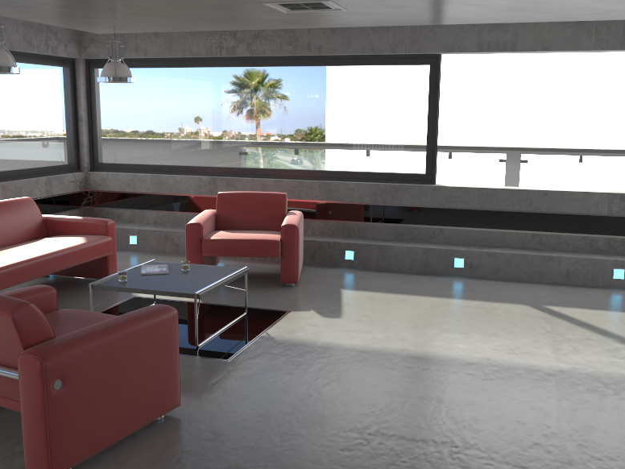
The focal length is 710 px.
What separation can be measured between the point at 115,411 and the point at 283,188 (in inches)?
213

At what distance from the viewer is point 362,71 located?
8.57 meters

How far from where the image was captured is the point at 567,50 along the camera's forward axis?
7696 mm

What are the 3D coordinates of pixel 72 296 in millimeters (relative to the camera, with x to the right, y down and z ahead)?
(-2338, 610, 6943)

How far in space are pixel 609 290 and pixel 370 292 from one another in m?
2.51

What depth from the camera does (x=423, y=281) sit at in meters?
7.74

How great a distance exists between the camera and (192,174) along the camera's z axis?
30.7ft

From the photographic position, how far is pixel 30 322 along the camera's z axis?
3.44 m

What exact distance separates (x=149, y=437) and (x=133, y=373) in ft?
1.31

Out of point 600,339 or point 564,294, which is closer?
point 600,339

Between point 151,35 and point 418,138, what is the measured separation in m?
3.63

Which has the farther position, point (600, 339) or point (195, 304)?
point (600, 339)

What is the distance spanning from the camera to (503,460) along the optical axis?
375 centimetres

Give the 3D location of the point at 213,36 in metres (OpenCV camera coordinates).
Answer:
(-1.22, -2.44, 8.85)

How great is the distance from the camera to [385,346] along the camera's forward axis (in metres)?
5.58

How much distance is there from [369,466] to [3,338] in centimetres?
194

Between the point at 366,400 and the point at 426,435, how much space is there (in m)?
0.58

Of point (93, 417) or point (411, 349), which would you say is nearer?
point (93, 417)

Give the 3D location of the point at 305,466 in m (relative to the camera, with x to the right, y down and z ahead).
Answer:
(-0.04, 1.20, 3.65)

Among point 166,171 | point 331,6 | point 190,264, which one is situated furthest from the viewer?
point 166,171

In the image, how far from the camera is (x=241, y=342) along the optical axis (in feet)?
18.5

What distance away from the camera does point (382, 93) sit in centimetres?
854

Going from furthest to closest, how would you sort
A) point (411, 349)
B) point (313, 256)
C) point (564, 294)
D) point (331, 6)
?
point (313, 256) > point (564, 294) > point (331, 6) > point (411, 349)
